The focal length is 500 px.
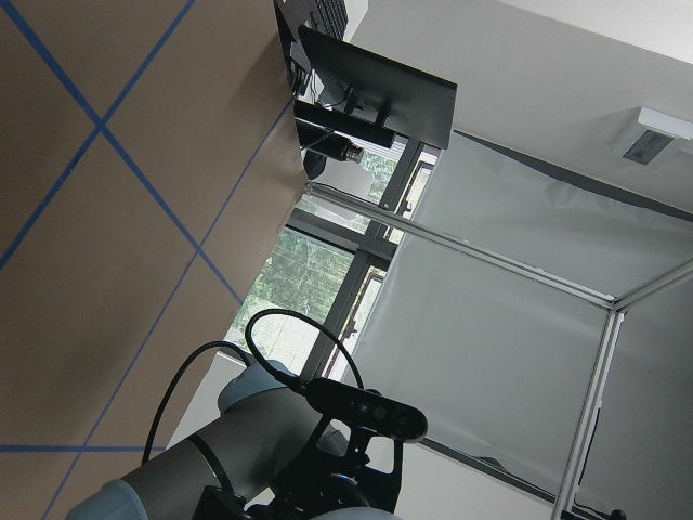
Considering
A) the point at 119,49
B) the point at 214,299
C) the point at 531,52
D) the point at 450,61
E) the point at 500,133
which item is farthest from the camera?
the point at 500,133

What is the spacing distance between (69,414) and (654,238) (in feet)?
9.745

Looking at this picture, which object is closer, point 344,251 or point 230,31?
point 230,31

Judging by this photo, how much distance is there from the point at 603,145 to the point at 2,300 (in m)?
2.759

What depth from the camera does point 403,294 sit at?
271.8cm

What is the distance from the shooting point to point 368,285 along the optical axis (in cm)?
293.4

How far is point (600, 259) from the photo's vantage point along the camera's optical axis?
278.6cm

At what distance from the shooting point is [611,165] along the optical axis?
272.5 centimetres

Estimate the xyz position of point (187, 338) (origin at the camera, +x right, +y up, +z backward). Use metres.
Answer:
(-0.349, -0.168, -1.105)

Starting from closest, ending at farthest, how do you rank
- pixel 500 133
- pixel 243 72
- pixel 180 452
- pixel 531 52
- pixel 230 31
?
pixel 180 452, pixel 230 31, pixel 243 72, pixel 531 52, pixel 500 133

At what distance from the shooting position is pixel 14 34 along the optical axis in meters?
0.452

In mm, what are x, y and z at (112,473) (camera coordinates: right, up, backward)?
(-473, -427, -1011)

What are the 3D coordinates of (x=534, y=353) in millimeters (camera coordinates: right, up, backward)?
(971, -474, -2599)

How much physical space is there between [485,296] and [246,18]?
7.111 feet

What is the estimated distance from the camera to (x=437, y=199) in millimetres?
2921

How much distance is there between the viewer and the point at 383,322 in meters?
2.681

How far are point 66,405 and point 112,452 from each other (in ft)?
0.838

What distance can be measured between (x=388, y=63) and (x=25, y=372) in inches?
29.60

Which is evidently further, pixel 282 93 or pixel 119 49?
pixel 282 93

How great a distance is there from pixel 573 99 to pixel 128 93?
2.313 metres

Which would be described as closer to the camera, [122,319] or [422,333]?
[122,319]

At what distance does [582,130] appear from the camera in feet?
8.441

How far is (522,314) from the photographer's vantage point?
265.7 cm
